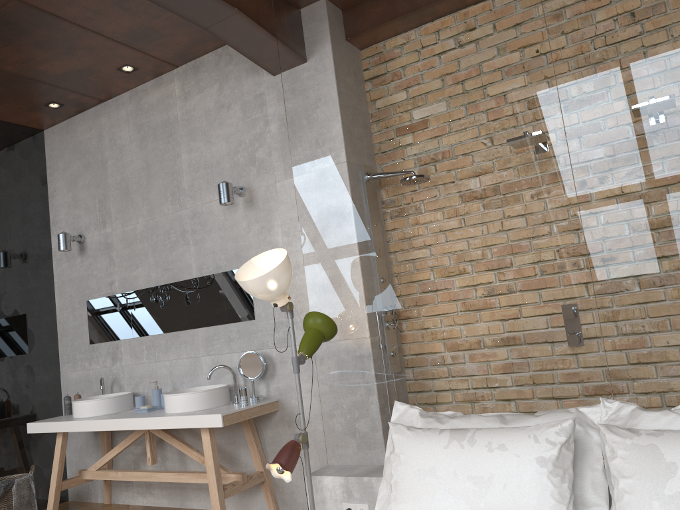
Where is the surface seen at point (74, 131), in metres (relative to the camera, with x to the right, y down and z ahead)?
(-2.38, -1.11, 5.29)

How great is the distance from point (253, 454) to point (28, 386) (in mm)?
2294

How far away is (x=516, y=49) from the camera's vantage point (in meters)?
2.62

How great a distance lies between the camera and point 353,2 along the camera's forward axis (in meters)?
3.07

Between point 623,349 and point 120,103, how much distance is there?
431cm

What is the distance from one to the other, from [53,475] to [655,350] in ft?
13.8

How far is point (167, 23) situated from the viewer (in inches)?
157

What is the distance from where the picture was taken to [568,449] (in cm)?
199

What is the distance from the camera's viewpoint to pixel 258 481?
3.91m

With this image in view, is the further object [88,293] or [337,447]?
[88,293]

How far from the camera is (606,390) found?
7.79 feet

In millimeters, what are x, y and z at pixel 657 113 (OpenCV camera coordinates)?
(1251, -556, 2319)

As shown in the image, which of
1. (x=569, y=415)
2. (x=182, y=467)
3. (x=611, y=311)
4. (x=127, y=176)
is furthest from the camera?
(x=127, y=176)

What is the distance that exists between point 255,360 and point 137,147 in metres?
2.12

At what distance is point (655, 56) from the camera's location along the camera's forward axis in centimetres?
233

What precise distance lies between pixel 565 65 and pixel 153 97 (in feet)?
11.1

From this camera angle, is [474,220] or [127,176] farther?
[127,176]

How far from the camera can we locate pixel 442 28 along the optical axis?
2.81m

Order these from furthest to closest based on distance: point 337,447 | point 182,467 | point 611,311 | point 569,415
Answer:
point 182,467 > point 337,447 > point 611,311 > point 569,415

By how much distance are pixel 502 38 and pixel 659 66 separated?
663 millimetres

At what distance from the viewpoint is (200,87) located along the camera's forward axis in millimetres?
4495

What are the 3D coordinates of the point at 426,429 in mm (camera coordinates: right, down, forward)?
(335, 676, 2274)

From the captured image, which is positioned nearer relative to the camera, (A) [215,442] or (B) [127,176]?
(A) [215,442]
